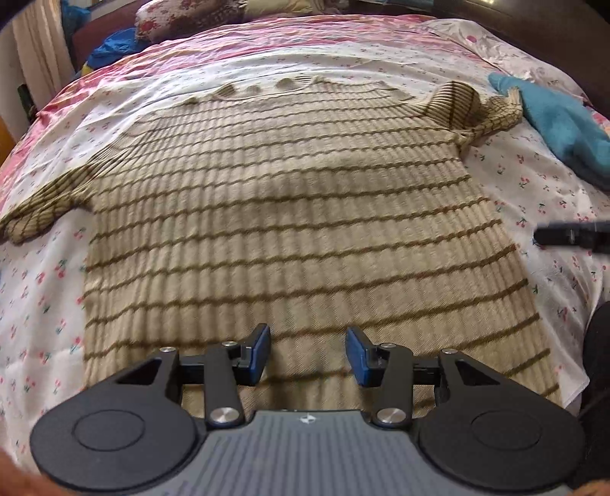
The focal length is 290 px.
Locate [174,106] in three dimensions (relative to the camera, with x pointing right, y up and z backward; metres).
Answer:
(-0.184, 0.218, -0.316)

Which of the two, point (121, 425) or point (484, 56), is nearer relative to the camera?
point (121, 425)

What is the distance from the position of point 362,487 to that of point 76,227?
306 millimetres

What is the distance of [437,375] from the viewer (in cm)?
8.9

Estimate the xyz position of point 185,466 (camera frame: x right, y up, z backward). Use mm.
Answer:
(-24, -40, -42)

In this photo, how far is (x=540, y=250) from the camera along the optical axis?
8.10 inches

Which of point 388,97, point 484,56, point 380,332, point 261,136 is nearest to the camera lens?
point 380,332

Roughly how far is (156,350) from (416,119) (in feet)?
1.069

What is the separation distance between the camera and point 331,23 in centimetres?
70.1

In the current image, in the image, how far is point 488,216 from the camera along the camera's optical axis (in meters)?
0.199

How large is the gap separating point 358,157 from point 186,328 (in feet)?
0.650

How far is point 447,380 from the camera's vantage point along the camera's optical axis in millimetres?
74

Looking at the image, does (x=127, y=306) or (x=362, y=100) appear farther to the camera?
(x=362, y=100)

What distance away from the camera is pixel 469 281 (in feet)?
0.585

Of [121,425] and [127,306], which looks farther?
[127,306]

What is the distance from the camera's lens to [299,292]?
0.590 ft

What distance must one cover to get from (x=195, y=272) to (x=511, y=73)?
96.3cm

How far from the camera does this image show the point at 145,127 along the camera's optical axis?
0.292m

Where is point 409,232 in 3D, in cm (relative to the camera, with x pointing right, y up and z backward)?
(7.7, 2.4, -20.5)

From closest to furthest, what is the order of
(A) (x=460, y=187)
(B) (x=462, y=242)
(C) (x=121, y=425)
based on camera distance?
1. (C) (x=121, y=425)
2. (B) (x=462, y=242)
3. (A) (x=460, y=187)

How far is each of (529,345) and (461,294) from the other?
0.068 metres

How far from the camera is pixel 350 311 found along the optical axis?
172 millimetres

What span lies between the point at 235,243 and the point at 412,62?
583 mm
